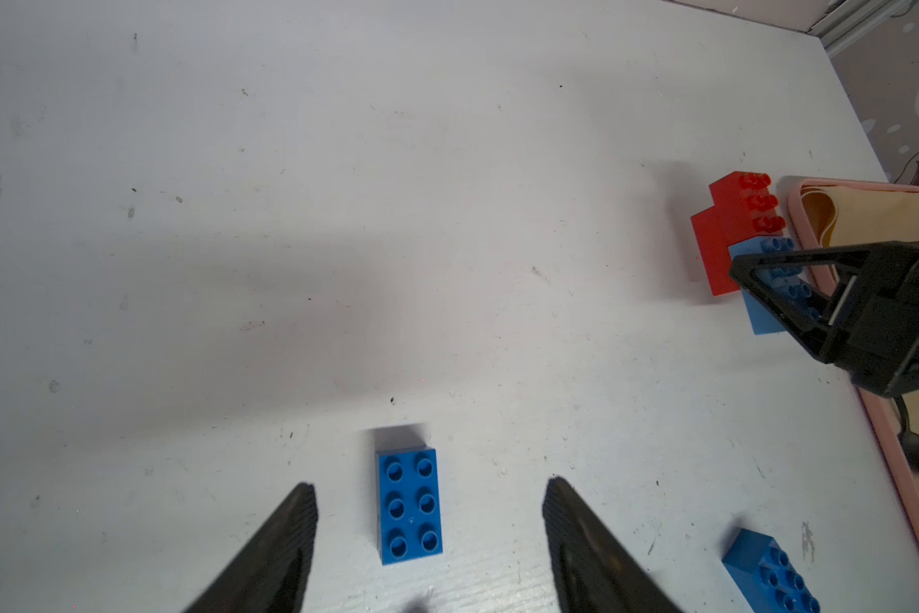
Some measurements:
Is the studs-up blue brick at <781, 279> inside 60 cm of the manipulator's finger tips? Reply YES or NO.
YES
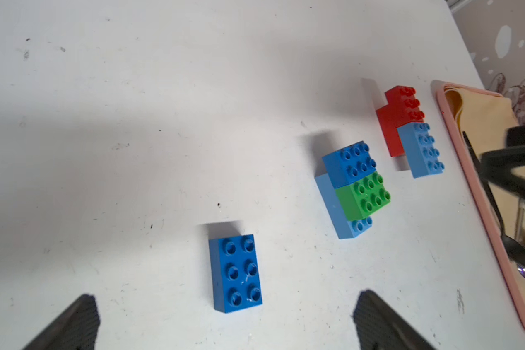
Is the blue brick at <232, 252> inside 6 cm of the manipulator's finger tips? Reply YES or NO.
NO
